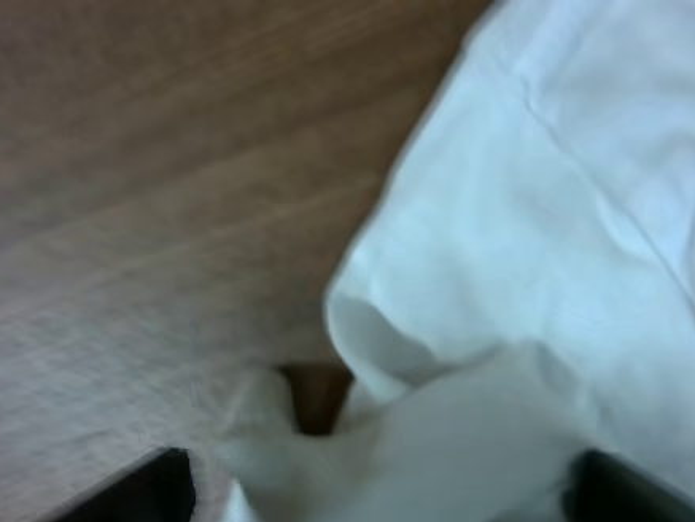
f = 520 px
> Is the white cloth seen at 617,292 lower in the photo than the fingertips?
no
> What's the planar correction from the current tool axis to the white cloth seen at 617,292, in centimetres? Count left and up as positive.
-4.4, 2.9
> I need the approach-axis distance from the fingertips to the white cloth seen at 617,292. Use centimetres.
1.8
